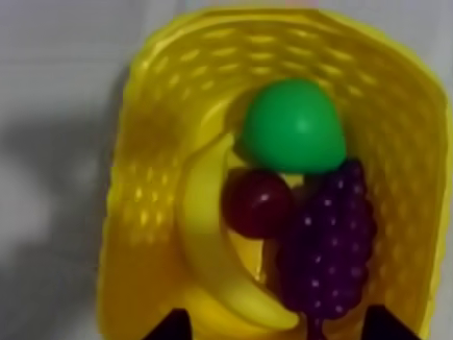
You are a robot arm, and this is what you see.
### Looking at the picture, what's the actual width of the small red fruit?
5.1 centimetres

### Please identify which of the yellow basket and the small red fruit is nearest the camera.
the yellow basket

